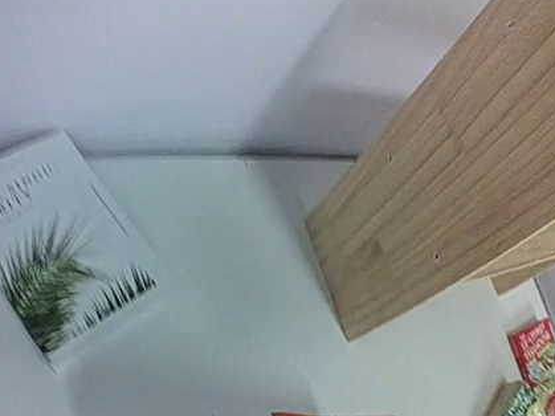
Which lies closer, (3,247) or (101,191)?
(3,247)

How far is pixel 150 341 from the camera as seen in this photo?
0.50 m

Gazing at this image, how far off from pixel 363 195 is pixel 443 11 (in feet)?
0.99

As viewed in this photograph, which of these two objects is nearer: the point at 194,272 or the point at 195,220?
the point at 194,272

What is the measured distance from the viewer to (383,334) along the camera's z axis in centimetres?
64.5

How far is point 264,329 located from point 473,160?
33.2cm

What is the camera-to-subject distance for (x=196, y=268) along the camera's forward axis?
579 mm

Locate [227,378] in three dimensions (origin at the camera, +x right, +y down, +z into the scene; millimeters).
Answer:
(-59, 205, 516)

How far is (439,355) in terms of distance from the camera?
0.67 meters

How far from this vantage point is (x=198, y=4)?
469mm

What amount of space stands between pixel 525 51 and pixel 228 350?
46.4 centimetres

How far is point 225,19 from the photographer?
0.50 metres

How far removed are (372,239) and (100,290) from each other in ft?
1.09

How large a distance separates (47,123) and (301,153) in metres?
0.43

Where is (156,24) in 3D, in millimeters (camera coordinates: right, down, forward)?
(-132, -211, 472)

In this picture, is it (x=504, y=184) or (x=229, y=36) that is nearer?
(x=504, y=184)

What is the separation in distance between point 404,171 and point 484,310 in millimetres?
422

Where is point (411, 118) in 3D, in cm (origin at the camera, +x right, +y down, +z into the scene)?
(15.0, -10.0, 48.4)

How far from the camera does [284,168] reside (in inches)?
29.15

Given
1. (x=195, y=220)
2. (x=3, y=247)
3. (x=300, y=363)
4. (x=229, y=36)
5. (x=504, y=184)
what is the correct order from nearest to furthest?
(x=504, y=184) < (x=3, y=247) < (x=229, y=36) < (x=300, y=363) < (x=195, y=220)

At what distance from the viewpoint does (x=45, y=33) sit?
16.67 inches

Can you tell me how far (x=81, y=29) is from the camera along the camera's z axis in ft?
1.44

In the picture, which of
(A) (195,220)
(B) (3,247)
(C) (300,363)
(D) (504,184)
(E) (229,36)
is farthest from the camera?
(A) (195,220)
